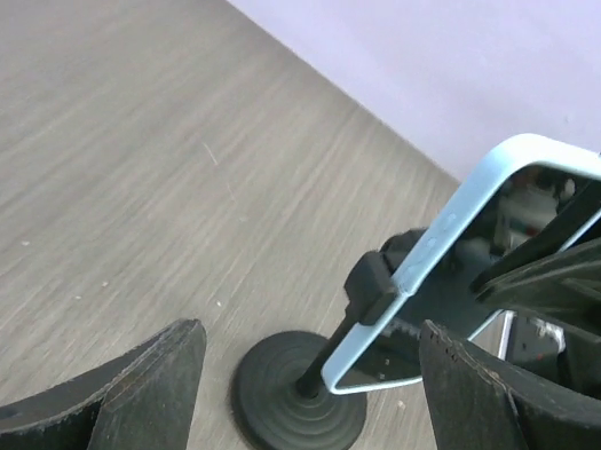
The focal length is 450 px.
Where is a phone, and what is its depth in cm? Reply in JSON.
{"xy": [530, 179], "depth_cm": 15.8}
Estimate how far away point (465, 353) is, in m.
0.110
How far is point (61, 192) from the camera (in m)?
0.367
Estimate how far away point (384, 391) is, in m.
0.423
